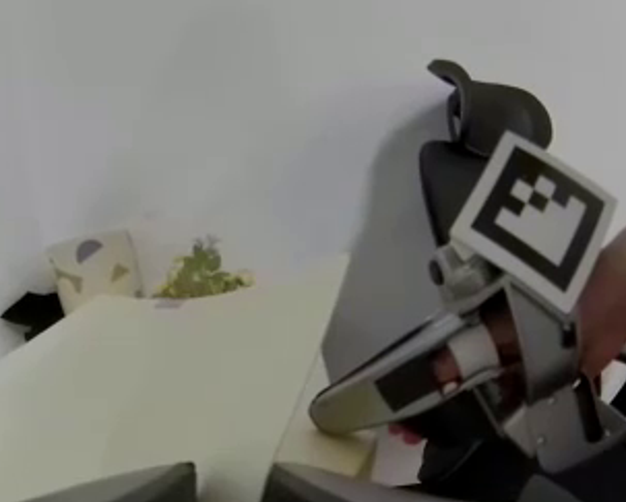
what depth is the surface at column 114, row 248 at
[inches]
about 20.0 inches

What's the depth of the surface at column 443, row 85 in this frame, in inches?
about 26.0 inches

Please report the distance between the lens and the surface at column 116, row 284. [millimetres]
about 503 millimetres

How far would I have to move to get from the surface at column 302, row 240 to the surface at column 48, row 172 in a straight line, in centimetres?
about 61.7 centimetres

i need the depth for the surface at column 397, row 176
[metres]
about 0.675 metres

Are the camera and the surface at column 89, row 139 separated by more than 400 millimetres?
yep

